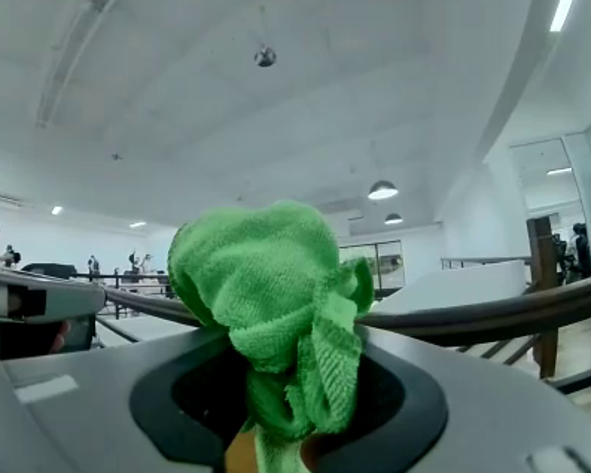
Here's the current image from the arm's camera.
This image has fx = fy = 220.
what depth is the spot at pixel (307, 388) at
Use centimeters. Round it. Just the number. 8
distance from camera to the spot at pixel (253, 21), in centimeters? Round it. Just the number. 168
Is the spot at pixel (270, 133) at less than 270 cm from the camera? no
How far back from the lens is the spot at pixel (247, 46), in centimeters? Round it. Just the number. 198
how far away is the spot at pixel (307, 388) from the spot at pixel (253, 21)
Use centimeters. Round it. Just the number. 281
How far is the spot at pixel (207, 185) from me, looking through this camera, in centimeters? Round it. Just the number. 490
